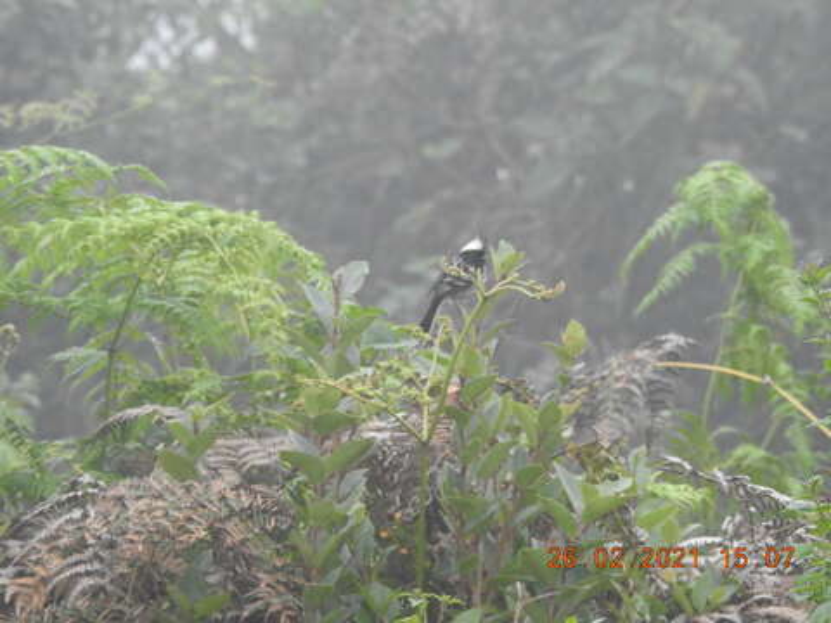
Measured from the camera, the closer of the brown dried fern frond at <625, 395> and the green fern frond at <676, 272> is the brown dried fern frond.
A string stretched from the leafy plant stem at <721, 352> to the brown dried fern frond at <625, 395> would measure 0.34 metres.
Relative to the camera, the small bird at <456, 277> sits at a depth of 1.66 metres.
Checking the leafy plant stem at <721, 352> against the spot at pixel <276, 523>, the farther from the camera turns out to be the leafy plant stem at <721, 352>.
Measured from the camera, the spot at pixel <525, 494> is 1.49 metres away.
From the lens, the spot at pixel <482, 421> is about 1.50 metres away.
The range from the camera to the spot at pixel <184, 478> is 1.49 metres.
